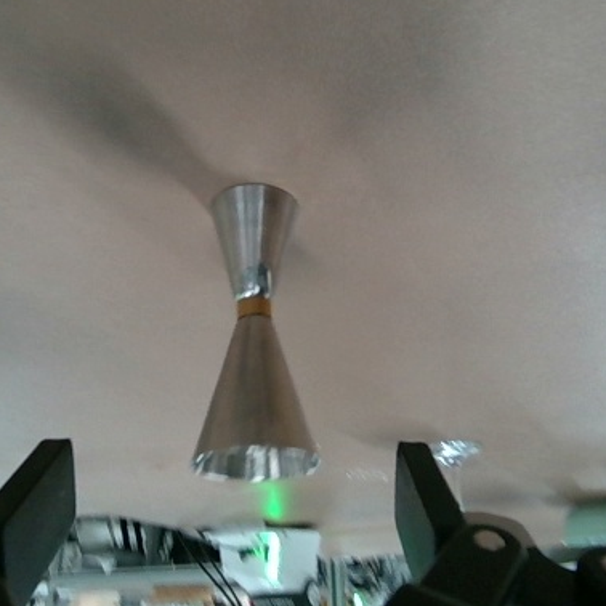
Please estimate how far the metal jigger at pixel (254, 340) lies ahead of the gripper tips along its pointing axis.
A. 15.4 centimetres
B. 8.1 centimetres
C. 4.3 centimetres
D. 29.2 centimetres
B.
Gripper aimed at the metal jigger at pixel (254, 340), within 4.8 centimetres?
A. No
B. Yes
B.
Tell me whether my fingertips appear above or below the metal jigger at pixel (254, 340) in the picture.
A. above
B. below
B.
